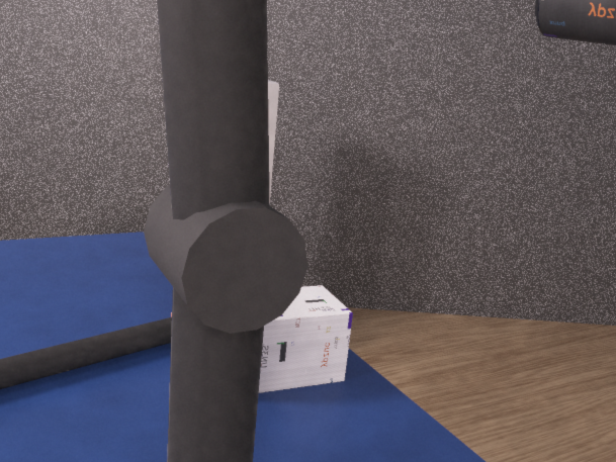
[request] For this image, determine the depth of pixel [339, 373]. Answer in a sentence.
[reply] The photo places pixel [339, 373] at a depth of 61.8 cm.
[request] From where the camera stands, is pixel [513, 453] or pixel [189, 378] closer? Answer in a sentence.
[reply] Comparing pixel [513, 453] with pixel [189, 378], the nearer to the camera is pixel [189, 378].
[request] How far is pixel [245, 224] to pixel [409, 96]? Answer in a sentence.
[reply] The direct distance between pixel [245, 224] and pixel [409, 96] works out to 266.1 cm.
